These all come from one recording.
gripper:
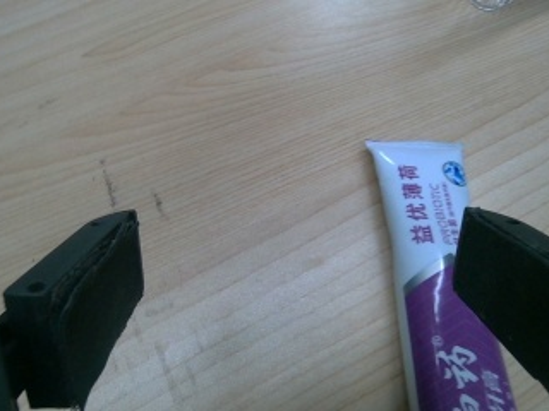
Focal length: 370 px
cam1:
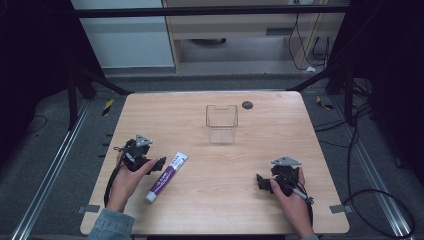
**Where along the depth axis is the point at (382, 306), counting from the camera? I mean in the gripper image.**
roughly 156 millimetres

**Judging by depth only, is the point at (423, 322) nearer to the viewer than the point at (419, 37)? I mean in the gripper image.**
yes

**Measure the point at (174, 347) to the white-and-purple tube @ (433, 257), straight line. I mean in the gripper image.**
roughly 110 millimetres

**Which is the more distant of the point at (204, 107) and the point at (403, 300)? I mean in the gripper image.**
the point at (204, 107)

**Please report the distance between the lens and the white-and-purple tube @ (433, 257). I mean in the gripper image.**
roughly 146 millimetres

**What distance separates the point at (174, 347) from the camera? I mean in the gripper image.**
roughly 153 millimetres

